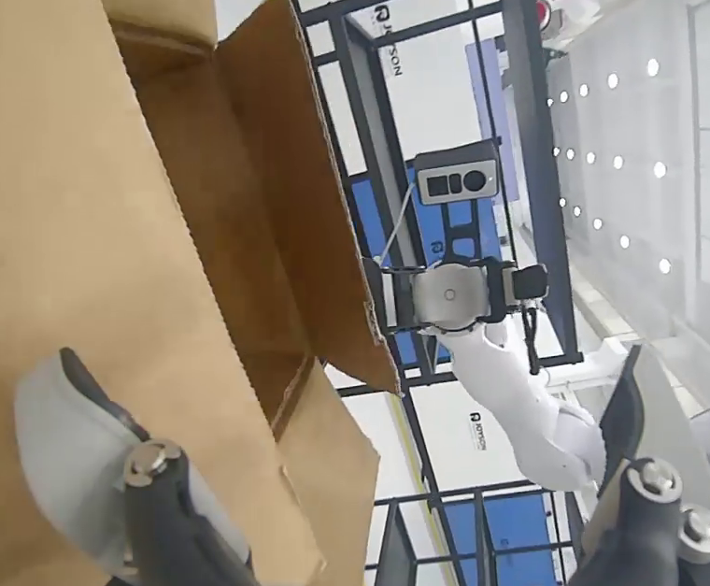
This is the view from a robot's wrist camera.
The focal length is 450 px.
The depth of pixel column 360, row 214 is three hundred sixteen centimetres.
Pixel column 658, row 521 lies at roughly six centimetres from the camera.
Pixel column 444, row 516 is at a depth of three hundred fifty-seven centimetres.
